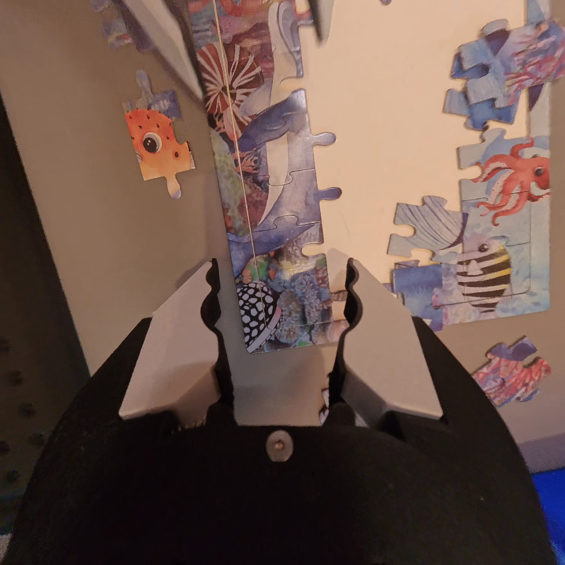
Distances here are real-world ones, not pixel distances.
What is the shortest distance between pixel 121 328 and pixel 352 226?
0.173 m

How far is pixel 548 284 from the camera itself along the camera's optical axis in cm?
16.7

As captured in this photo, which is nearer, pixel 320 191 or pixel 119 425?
pixel 119 425

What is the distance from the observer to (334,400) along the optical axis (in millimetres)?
172

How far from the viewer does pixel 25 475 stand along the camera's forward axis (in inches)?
6.09

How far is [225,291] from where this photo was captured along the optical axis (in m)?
0.163

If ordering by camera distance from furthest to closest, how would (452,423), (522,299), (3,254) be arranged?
(522,299) → (3,254) → (452,423)

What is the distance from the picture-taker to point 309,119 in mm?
150

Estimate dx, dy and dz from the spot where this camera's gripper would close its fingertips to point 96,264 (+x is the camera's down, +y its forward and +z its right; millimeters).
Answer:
(3, 5, -125)

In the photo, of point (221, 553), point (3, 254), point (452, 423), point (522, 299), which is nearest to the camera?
point (221, 553)

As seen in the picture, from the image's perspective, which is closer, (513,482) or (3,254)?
(513,482)

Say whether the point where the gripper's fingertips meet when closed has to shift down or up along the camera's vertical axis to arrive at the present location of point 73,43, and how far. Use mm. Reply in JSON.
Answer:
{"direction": "up", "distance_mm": 127}

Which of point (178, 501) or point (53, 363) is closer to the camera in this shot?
point (178, 501)

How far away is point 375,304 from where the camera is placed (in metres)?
0.095

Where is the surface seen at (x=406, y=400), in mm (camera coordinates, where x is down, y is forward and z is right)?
(31, 62, 32)

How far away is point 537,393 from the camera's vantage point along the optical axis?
6.98 inches

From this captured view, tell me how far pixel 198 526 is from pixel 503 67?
256mm

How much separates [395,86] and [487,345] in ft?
0.616

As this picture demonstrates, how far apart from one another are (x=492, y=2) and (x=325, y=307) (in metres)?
0.212

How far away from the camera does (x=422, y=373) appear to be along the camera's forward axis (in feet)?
0.225

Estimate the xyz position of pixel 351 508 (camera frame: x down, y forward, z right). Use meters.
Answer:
(0.040, 0.041, 0.012)

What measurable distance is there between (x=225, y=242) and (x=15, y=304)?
12.9 cm

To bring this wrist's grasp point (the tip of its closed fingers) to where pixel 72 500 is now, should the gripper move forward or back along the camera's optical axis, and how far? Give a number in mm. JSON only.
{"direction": "back", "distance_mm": 108}

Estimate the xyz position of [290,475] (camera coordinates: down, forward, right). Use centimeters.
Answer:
(3.7, 4.5, 0.2)

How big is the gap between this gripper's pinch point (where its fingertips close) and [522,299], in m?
0.172

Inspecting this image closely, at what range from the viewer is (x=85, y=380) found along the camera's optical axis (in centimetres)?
16.3

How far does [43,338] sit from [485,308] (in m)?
0.295
